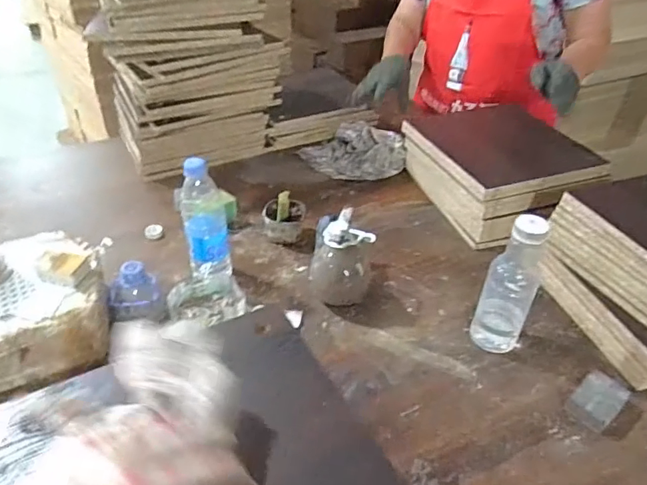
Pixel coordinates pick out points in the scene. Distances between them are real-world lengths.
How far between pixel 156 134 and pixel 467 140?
0.648 m

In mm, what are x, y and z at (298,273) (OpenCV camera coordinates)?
(-43, 52, 849)

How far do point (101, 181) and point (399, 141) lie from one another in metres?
0.651

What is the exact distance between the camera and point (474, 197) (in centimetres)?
88.3

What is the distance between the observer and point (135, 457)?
0.927ft

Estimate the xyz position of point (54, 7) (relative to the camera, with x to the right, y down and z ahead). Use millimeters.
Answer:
(-1115, -973, 2036)

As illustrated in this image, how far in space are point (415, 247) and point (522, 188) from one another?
8.07 inches

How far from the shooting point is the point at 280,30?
86.46 inches

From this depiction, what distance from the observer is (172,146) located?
1029 millimetres

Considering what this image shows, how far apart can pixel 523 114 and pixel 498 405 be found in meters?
0.602

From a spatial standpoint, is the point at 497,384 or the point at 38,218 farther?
the point at 38,218

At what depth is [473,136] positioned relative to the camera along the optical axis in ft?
3.566

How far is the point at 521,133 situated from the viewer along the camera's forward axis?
1.014 metres

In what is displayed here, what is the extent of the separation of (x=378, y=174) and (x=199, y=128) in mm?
388

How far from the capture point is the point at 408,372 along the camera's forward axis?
2.301 ft

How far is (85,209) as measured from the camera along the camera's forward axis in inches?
38.06

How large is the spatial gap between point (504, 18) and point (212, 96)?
2.207 feet

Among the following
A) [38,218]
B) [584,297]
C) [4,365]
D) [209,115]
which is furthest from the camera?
[209,115]

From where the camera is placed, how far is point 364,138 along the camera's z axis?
1073mm

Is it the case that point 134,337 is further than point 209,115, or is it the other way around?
point 209,115

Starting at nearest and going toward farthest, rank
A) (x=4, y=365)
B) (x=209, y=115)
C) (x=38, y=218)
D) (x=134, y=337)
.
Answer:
(x=134, y=337)
(x=4, y=365)
(x=38, y=218)
(x=209, y=115)

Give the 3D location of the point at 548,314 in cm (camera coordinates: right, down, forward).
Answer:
(35.3, 11.2, 81.1)

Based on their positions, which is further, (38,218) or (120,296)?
(38,218)
